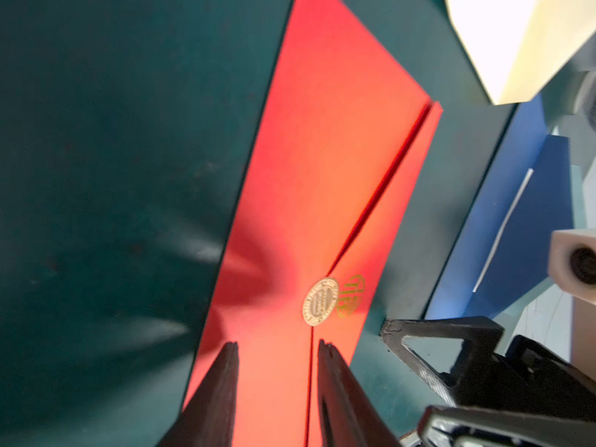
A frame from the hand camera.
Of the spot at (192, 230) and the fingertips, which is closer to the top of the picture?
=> The spot at (192, 230)
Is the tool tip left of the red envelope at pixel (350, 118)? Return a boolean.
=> True
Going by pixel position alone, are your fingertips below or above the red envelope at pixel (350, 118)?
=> Below
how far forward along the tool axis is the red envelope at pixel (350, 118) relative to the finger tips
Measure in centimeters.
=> 5.2
